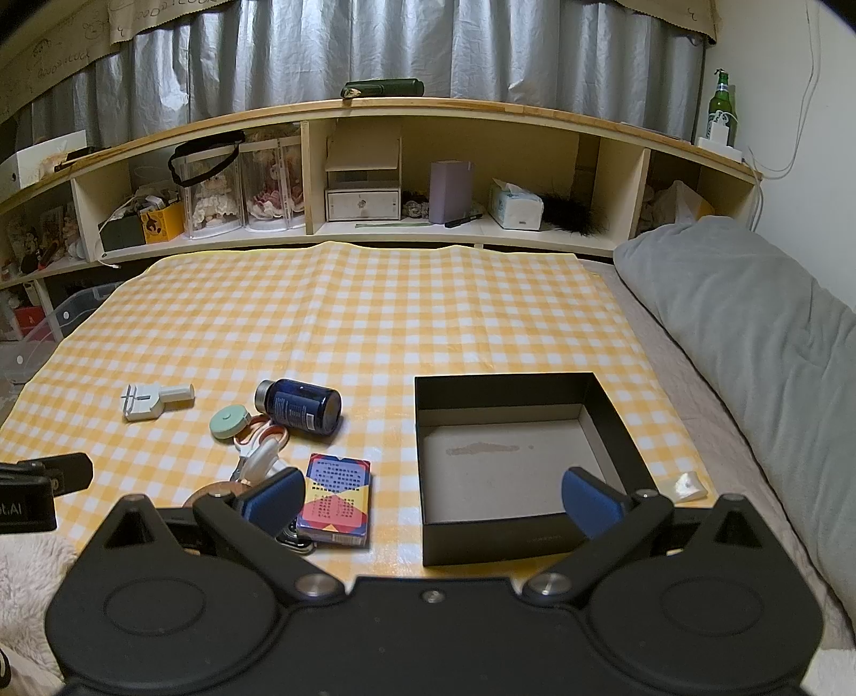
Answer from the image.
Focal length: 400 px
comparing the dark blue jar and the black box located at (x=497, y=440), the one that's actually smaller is the dark blue jar.
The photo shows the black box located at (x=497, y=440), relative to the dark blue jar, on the right.
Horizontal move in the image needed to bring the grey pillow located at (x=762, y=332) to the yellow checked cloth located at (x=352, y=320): left.
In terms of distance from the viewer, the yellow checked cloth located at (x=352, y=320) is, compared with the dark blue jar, farther.
